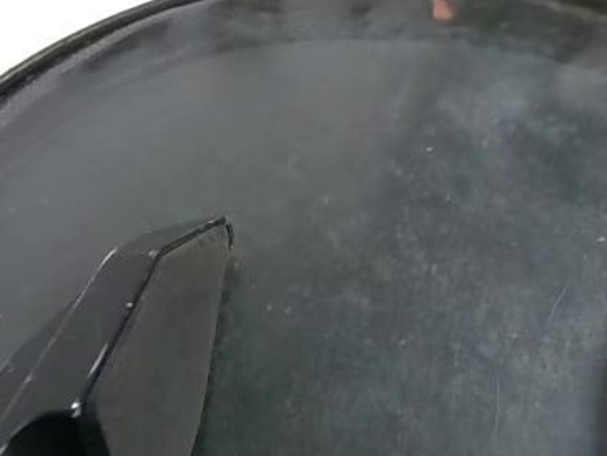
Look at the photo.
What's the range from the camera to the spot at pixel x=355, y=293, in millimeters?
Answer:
105 mm
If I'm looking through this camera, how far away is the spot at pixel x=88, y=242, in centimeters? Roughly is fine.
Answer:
12 cm
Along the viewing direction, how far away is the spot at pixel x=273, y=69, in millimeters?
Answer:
137 mm
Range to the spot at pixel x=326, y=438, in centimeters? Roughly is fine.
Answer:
10 cm
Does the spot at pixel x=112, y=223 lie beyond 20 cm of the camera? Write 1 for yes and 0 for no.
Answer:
0
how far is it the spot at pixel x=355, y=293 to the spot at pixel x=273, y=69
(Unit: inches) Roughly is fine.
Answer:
2 in
